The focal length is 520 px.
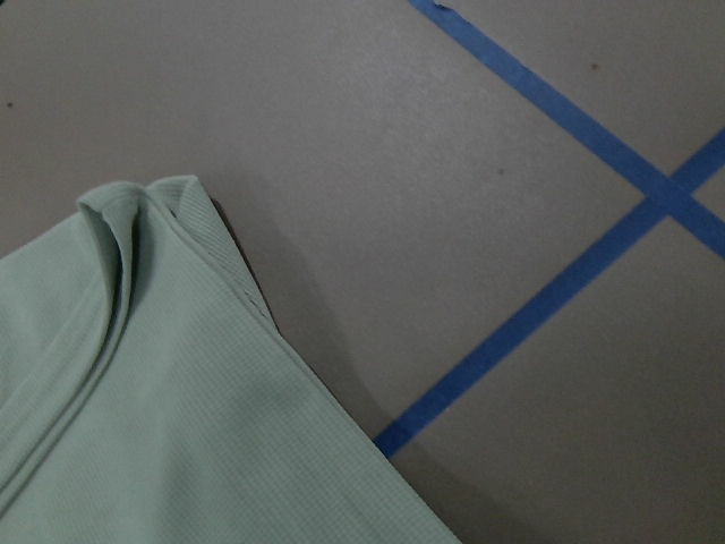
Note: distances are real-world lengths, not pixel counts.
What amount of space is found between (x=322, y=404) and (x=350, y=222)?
3.19 inches

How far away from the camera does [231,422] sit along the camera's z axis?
0.23m

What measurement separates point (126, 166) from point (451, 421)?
8.87 inches

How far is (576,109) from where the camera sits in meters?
0.21

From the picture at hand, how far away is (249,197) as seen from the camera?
0.26 m

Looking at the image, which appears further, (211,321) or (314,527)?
(211,321)

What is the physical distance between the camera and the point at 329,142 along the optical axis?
0.25m

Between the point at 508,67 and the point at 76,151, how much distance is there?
252mm

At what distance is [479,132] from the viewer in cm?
22.5

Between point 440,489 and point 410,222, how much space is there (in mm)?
109

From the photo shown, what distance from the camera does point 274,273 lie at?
24.8 centimetres

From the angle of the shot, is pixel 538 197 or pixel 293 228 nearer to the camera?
pixel 538 197

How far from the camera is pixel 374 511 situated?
20.0cm

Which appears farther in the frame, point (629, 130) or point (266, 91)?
point (266, 91)

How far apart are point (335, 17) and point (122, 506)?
258mm

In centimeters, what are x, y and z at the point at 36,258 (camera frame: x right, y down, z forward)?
(-19.2, -0.7, 30.6)

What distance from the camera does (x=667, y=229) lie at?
0.19 meters

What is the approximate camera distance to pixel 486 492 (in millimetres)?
197

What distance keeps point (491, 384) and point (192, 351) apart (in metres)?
0.13

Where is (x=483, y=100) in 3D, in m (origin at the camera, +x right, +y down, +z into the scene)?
(0.052, -0.074, 0.227)

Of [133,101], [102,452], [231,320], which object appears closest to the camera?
[231,320]

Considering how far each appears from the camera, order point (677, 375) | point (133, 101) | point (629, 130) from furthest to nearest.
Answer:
point (133, 101) > point (629, 130) > point (677, 375)

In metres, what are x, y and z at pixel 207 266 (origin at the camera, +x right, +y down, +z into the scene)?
(-0.075, -0.002, 0.253)
